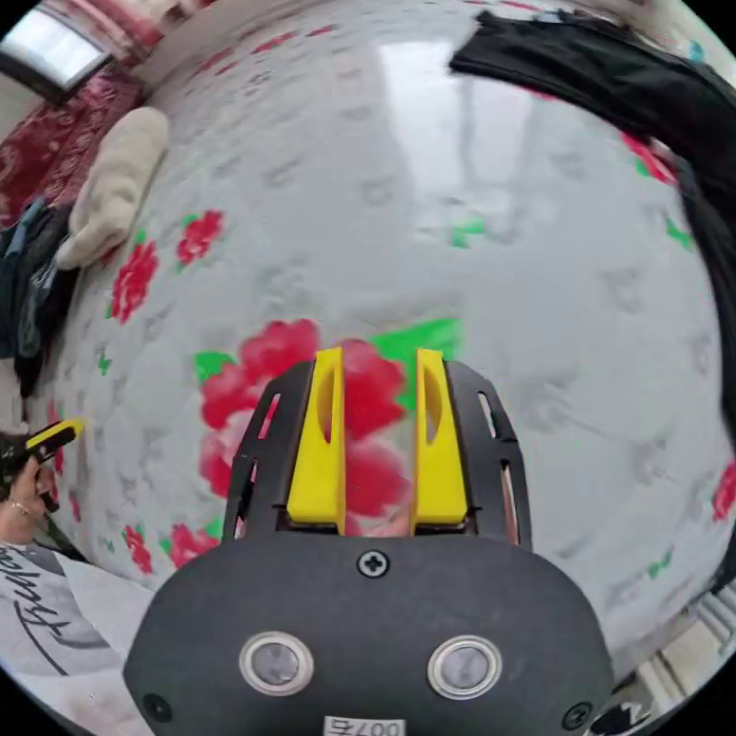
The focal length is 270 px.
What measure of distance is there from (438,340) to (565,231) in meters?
0.14

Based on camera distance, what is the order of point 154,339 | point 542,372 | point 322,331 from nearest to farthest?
point 542,372
point 322,331
point 154,339

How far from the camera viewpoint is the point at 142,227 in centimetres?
31.4

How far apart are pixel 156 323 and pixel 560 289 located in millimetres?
403

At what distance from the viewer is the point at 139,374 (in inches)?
10.19

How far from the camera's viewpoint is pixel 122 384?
27.1cm

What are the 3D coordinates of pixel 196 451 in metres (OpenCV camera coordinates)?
(-0.162, 0.081, 0.218)

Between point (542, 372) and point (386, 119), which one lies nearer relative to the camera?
point (542, 372)

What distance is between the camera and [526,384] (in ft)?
0.51

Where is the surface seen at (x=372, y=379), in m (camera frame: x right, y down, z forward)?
(0.003, 0.008, 0.180)

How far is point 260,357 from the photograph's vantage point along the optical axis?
0.681ft

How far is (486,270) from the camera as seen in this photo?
0.553 ft

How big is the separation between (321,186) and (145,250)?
304 mm

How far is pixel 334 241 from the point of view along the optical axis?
203 millimetres

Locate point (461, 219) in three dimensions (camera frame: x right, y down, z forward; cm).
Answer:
(7.1, -11.1, 17.7)

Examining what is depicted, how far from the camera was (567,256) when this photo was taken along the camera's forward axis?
154mm

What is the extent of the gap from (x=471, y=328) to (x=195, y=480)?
0.28 m

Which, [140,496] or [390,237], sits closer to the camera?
[390,237]

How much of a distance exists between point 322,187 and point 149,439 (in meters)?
0.33

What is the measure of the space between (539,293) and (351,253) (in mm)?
141

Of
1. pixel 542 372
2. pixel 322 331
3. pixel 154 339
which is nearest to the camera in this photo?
pixel 542 372

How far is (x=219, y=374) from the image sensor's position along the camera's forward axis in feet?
0.72

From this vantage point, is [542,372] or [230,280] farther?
[230,280]
